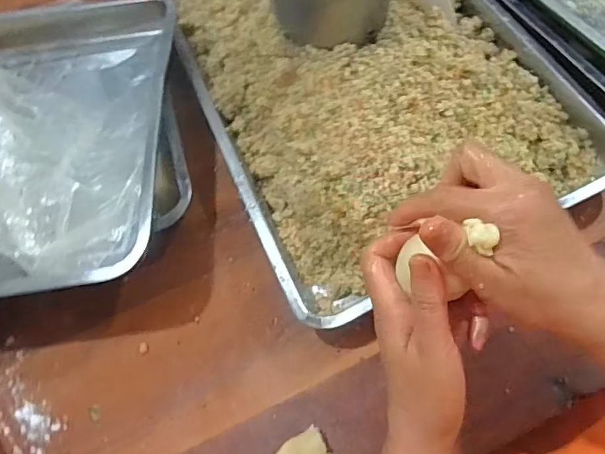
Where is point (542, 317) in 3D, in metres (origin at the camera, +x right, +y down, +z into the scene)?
(0.139, 0.052, 0.272)

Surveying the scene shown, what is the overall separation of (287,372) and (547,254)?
304 mm

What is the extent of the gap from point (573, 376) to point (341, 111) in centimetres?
34.4

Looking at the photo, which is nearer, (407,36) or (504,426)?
(504,426)

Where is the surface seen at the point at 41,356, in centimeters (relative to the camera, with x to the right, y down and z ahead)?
(-26.4, 13.2, 55.1)

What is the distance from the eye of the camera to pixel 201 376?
1.699ft

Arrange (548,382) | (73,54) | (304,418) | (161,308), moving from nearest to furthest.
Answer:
(548,382) < (304,418) < (161,308) < (73,54)

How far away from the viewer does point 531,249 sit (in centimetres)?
26.3

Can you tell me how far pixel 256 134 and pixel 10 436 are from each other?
387 millimetres

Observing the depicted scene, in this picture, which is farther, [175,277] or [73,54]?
[73,54]

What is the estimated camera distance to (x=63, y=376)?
0.539 metres

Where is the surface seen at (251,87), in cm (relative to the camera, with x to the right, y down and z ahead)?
(-5.9, -16.9, 60.4)

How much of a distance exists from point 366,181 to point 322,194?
0.048 meters

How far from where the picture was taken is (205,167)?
2.017 ft

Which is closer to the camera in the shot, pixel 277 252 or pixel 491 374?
pixel 491 374

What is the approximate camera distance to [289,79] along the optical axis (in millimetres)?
556

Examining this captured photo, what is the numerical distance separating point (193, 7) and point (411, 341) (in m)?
0.617

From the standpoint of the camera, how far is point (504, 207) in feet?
0.873

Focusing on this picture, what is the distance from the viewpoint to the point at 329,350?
491mm

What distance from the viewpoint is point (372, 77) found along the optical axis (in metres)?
0.518

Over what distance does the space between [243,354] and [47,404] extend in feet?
0.646

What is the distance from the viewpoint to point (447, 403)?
0.286m

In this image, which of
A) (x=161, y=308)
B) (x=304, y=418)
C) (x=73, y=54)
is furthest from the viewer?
(x=73, y=54)
